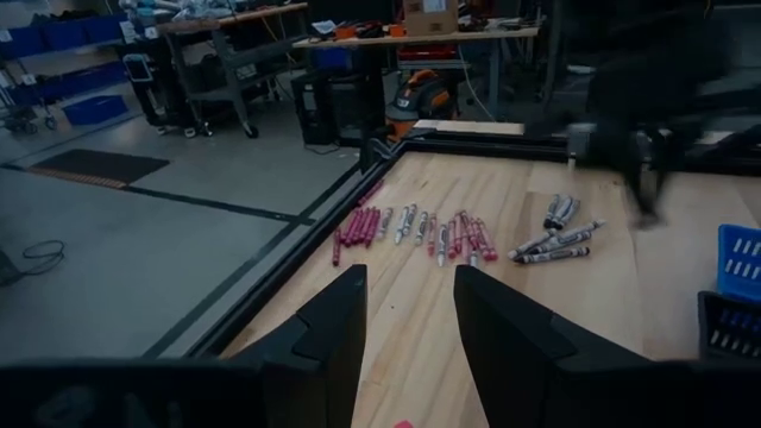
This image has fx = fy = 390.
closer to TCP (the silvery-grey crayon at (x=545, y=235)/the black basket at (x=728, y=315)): the black basket
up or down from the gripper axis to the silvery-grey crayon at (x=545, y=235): down
